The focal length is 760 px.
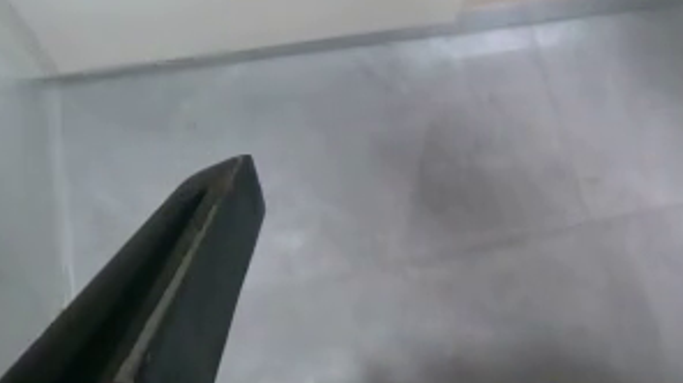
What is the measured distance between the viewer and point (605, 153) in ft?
2.841

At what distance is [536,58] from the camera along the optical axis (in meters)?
0.904

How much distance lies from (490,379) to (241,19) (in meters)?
0.433

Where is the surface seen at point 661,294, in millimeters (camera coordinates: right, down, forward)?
(359, 116, 806)

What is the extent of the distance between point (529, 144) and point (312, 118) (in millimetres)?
250

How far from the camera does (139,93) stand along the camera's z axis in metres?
0.867

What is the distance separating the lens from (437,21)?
79.6 cm

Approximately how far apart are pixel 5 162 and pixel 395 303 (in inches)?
14.90

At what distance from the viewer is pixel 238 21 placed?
736mm

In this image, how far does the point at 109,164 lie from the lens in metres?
0.843

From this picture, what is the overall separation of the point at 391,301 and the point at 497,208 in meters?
0.160

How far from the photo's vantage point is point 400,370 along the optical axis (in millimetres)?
779

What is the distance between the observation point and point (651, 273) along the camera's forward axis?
815 millimetres

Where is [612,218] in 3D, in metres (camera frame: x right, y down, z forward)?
(0.312, 0.030, 0.839)

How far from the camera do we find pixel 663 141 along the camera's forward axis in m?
0.871

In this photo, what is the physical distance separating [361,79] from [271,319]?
29.0 centimetres

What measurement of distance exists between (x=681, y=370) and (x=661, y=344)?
0.116 ft

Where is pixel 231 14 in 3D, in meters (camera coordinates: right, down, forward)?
(-0.096, -0.160, 0.722)
